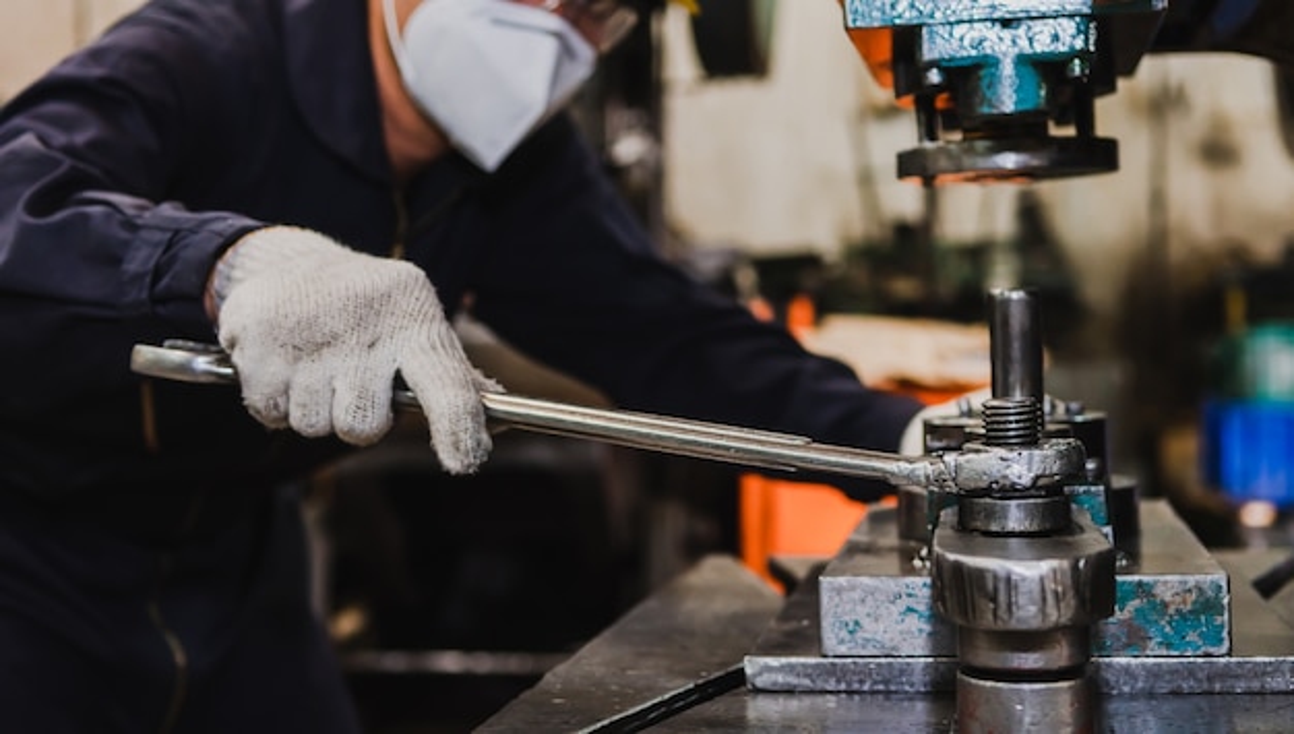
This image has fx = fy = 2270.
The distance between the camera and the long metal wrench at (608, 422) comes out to 1.2 m.
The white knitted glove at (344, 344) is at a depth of 1.3 m.
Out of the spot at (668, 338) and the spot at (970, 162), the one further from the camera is the spot at (668, 338).
